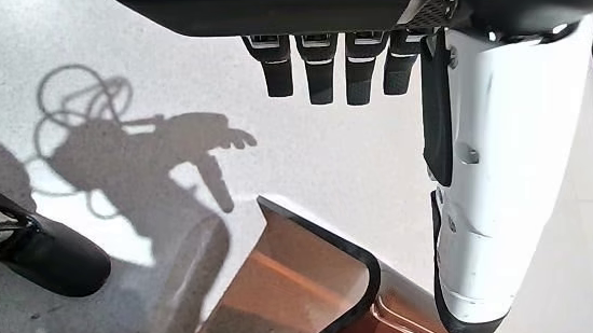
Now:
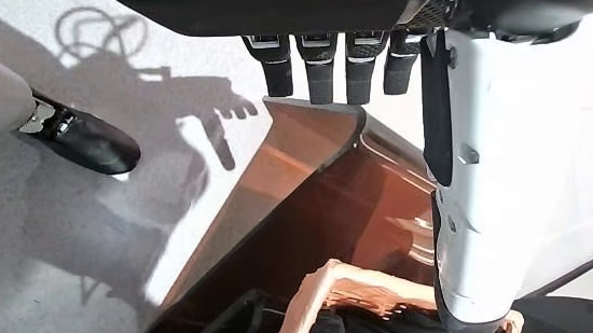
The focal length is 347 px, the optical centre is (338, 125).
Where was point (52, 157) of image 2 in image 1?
[7, 275]
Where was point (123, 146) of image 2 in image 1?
[91, 261]
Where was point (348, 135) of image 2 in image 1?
[359, 292]
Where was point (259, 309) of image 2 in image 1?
out of view
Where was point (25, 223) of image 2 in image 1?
out of view
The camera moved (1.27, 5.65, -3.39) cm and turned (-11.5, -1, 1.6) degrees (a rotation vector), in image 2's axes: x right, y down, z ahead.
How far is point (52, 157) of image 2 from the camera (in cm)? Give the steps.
Match in image 1: (7, 275)
Lens distortion: small
Corrected for the turn = (7, 275) rotated by (11.5, 1, -1.6) degrees = (42, 205)
Shift in y = 205 - 157 = 48 px
Pixels from centre = 205 - 125 = 80 px
Depth = (focal length · move down - pixels from centre · move ahead) / shift = (347 · 5.65 - 80 · (-3.39)) / 48 = (1960.55 - (-271.2)) / 48 = 2231.75 / 48 = 46.5 cm
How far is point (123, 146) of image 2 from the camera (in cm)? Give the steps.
Match in image 1: (91, 261)
Lens distortion: small
Corrected for the turn = (91, 261) rotated by (11.5, 1, -1.6) degrees = (116, 191)
Shift in y = 191 - 146 = 45 px
Pixels from centre = 191 - 125 = 66 px
Depth = (focal length · move down - pixels from centre · move ahead) / shift = (347 · 5.65 - 66 · (-3.39)) / 45 = (1960.55 - (-223.74)) / 45 = 2184.29 / 45 = 48.5 cm
